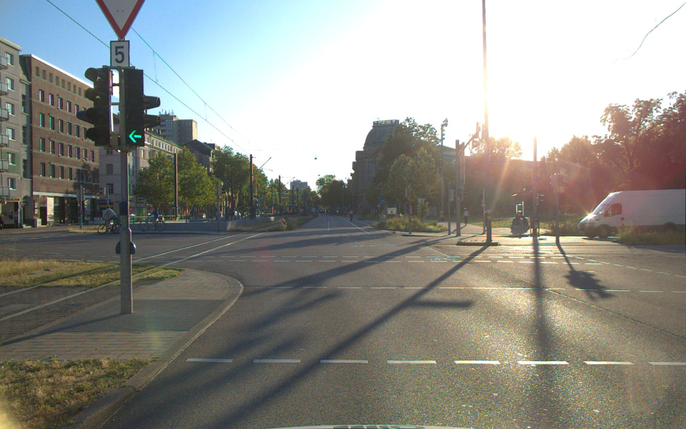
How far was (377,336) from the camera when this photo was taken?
7318mm

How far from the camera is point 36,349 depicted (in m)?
6.40

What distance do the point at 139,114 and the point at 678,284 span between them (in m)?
11.9

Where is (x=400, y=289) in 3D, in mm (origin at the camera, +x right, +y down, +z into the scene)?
(1046, 1496, 11645)

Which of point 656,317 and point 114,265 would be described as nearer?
point 656,317

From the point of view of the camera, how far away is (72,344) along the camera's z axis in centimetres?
662

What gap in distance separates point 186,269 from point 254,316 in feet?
25.8

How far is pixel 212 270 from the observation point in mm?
15365

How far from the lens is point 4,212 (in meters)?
70.1

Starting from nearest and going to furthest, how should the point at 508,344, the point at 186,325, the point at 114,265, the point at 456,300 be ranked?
the point at 508,344, the point at 186,325, the point at 456,300, the point at 114,265

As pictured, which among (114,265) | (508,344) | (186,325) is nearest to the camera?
(508,344)

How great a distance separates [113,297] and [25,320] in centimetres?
210

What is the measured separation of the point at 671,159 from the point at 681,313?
194ft

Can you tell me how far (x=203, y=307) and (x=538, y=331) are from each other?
5.07 metres

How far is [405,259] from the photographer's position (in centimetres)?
1874

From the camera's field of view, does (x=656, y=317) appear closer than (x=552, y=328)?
No

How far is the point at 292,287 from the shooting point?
11.8m

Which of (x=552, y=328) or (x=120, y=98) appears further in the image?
(x=120, y=98)

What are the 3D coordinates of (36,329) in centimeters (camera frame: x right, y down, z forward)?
(-414, 149, 765)

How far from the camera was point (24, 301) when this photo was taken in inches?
402

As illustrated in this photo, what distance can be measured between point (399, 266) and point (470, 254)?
505cm

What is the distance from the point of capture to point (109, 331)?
7383 mm

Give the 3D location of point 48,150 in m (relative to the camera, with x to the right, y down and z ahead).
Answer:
(-40.04, -7.67, 76.90)
